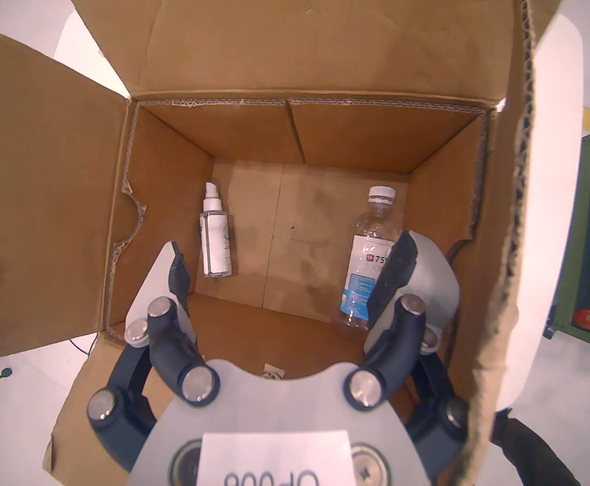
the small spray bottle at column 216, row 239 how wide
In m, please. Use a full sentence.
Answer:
To grasp the small spray bottle at column 216, row 239, the gripper must open about 0.039 m.
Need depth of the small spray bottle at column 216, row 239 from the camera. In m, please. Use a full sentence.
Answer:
The depth of the small spray bottle at column 216, row 239 is 0.311 m.
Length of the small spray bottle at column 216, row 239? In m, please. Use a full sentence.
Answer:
From one end to the other, the small spray bottle at column 216, row 239 is roughly 0.139 m.
